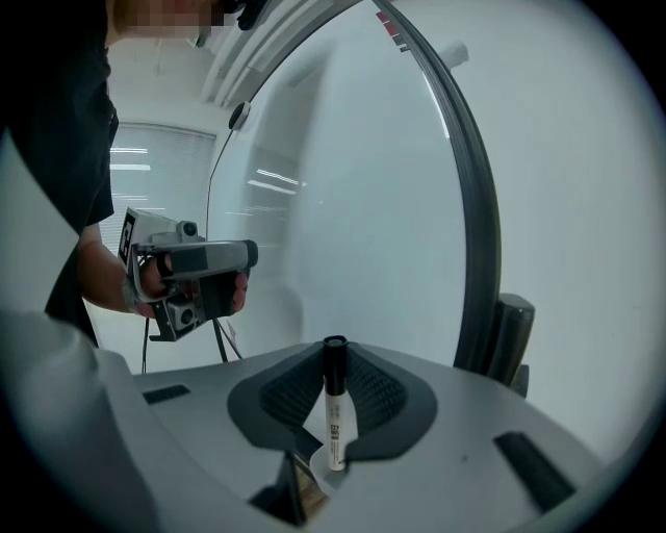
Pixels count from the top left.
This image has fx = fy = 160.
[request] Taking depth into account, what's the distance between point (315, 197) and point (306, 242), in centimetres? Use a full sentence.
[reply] The Euclidean distance from point (315, 197) to point (306, 242) measures 5.1 centimetres.
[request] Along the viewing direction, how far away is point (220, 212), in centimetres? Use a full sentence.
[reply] Along the camera's viewing axis, point (220, 212) is 52.1 centimetres out.
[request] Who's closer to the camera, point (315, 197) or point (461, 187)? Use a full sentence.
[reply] Between point (315, 197) and point (461, 187), the one more in the foreground is point (461, 187).
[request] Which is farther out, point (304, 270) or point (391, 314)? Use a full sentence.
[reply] Checking point (304, 270) against point (391, 314), the farther from the camera turns out to be point (304, 270).
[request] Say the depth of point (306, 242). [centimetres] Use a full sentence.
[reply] The estimated depth of point (306, 242) from the camera is 17.6 centimetres.
